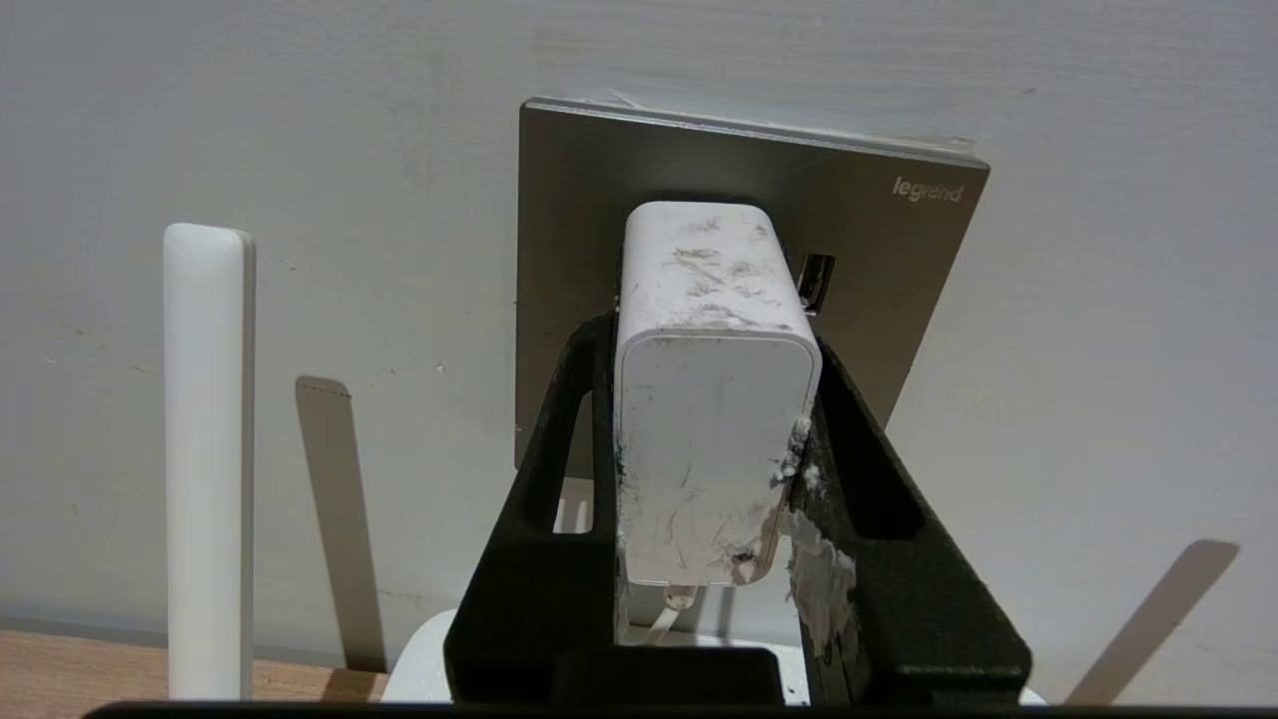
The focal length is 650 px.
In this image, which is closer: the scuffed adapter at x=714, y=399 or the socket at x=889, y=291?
The scuffed adapter is closest.
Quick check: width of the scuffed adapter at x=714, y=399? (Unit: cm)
Close to 3.1 cm.
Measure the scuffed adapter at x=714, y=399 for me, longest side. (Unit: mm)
I make the scuffed adapter at x=714, y=399 about 73 mm.
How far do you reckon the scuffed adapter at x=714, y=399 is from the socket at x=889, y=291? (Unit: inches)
~2.4 in
